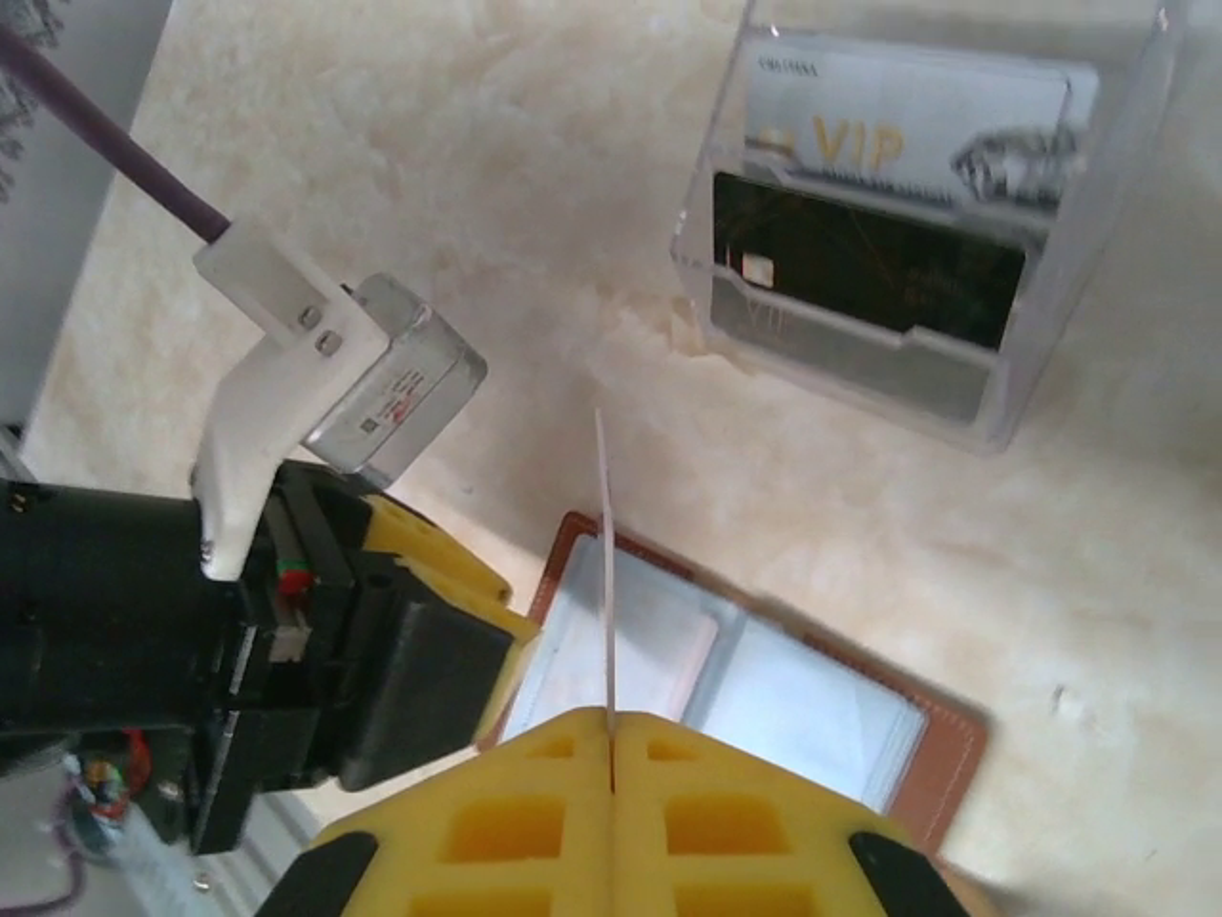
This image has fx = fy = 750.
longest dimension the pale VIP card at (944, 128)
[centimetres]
8.8 centimetres

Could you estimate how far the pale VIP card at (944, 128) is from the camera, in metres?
0.189 metres

